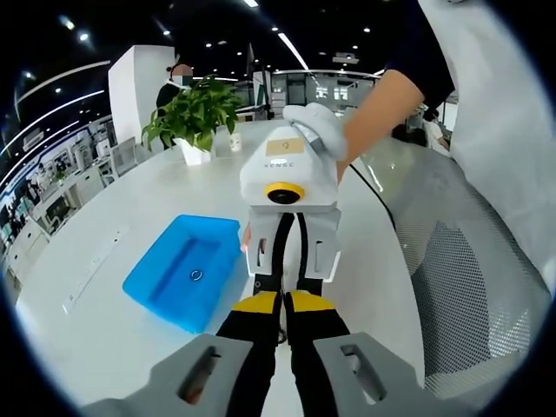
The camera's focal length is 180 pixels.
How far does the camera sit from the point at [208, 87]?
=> 526 millimetres
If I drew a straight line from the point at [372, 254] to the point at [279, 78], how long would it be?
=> 6360 millimetres
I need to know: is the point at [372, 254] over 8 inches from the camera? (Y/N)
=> Y
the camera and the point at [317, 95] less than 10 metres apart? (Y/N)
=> Y
